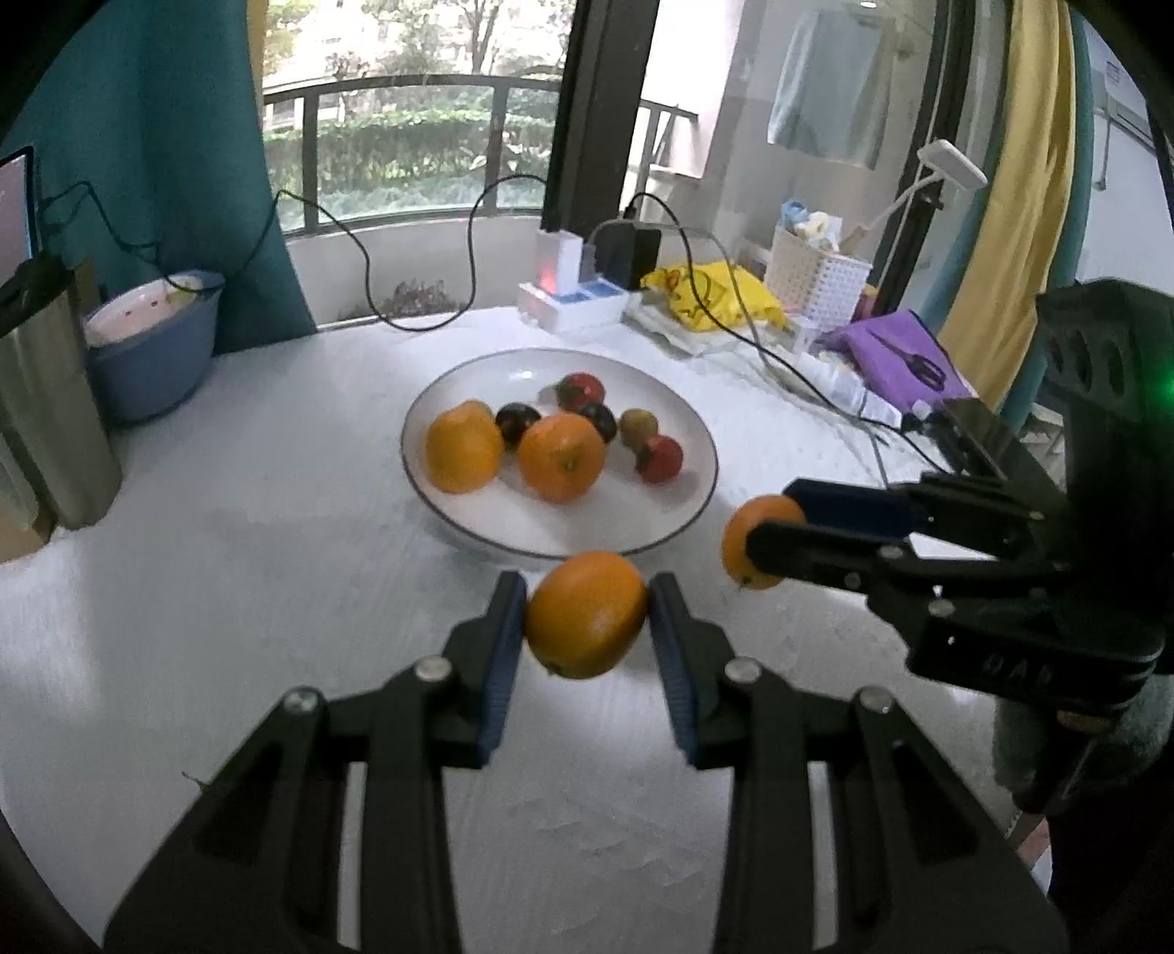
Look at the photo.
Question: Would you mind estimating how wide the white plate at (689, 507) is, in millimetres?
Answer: I'd say 172 mm.

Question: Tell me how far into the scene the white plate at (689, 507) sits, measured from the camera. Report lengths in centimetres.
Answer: Estimated at 22.6 cm.

